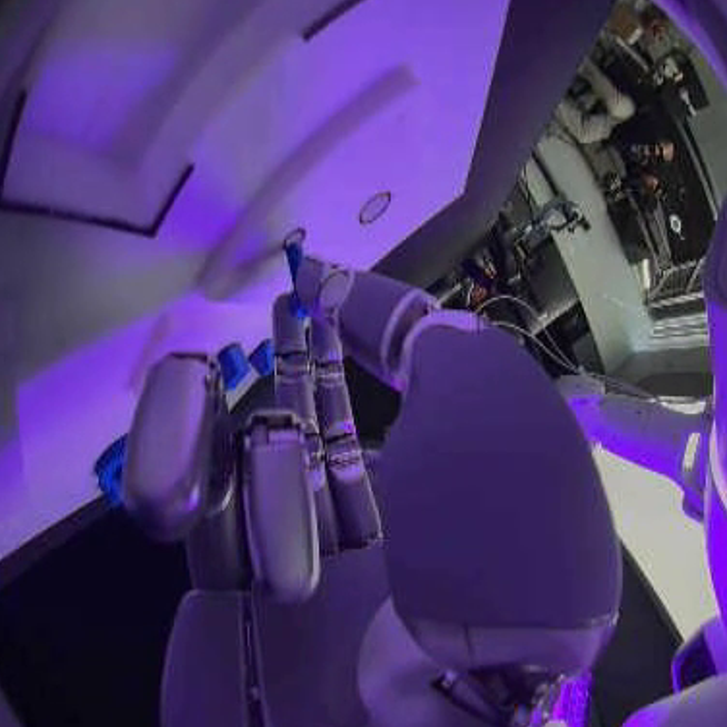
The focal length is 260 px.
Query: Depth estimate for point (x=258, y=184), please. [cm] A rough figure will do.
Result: About 8 centimetres.
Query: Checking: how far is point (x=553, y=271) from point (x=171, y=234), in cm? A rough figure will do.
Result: They're about 166 centimetres apart.
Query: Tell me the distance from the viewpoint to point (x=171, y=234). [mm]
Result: Depth: 71 millimetres.
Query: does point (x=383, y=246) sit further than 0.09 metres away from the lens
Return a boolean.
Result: true
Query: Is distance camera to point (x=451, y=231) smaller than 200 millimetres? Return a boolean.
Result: false
